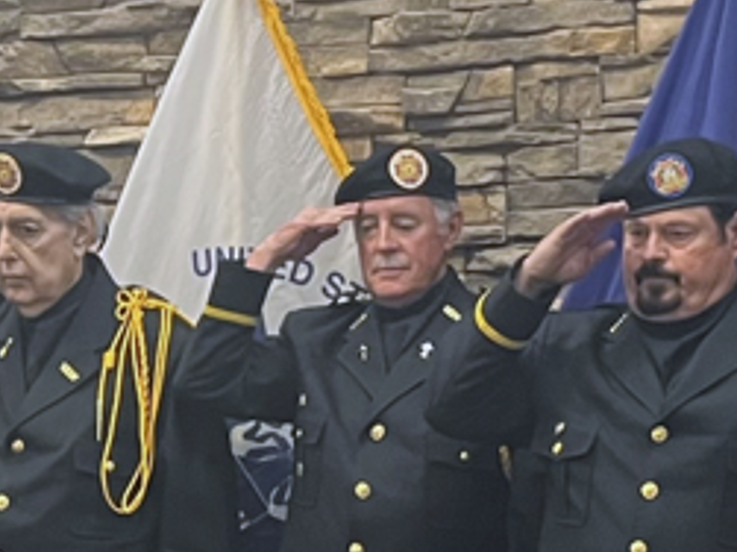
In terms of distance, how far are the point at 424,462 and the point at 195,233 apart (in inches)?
37.8

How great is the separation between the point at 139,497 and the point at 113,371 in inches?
8.7

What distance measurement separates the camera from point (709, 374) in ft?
11.5

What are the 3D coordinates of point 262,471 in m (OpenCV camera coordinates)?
(-0.20, 0.37, 4.36)

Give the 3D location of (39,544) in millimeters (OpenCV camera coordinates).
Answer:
(-555, 456, 3883)

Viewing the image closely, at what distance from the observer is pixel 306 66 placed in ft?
15.1

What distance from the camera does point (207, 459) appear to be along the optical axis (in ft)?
12.8

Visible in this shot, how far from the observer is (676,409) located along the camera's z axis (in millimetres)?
3500

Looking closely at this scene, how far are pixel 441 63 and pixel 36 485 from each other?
1186 mm

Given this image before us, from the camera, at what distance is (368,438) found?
379 cm

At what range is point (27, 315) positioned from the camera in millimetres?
4058

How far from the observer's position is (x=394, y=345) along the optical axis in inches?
152

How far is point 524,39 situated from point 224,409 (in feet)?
3.30

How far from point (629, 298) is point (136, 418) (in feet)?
2.86

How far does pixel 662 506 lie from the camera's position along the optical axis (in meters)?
3.46

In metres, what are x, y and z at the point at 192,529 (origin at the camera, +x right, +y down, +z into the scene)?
(-0.30, 0.43, 3.87)

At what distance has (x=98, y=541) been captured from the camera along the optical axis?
3.88 metres

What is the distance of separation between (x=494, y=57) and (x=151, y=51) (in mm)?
754
